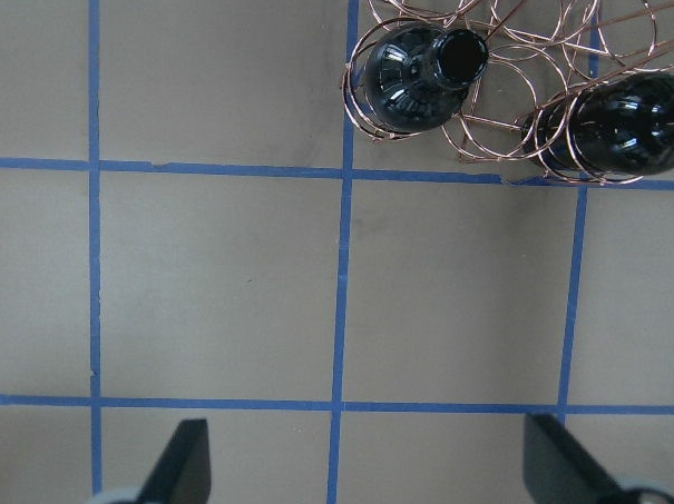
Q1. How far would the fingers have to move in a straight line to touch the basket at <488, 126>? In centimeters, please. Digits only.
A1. 41.1

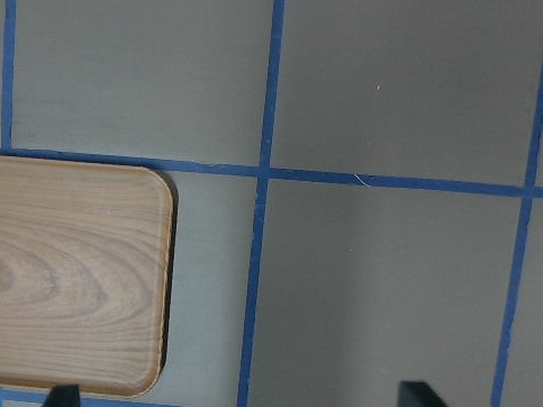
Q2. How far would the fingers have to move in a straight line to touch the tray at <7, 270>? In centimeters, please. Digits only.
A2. 39.4

